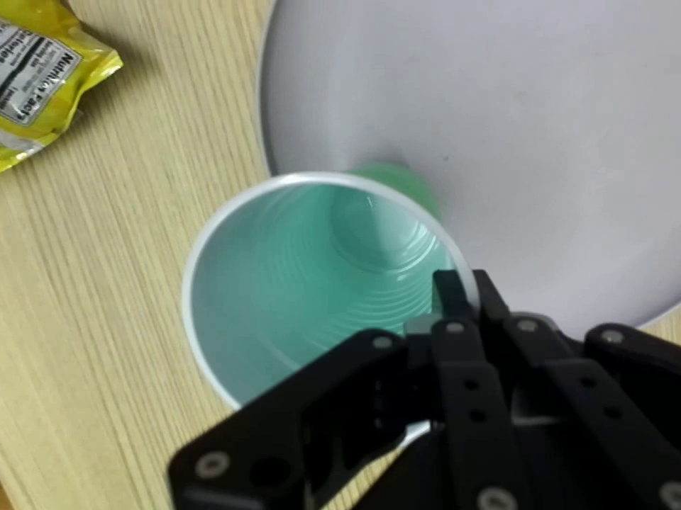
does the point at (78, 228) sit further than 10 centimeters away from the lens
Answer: yes
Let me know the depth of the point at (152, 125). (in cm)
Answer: 28.9 centimeters
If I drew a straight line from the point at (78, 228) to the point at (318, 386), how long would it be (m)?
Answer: 0.256 meters
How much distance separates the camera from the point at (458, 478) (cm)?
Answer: 7.3 centimeters
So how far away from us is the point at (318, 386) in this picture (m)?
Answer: 0.105 meters
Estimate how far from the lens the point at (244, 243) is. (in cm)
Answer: 17.5 centimeters
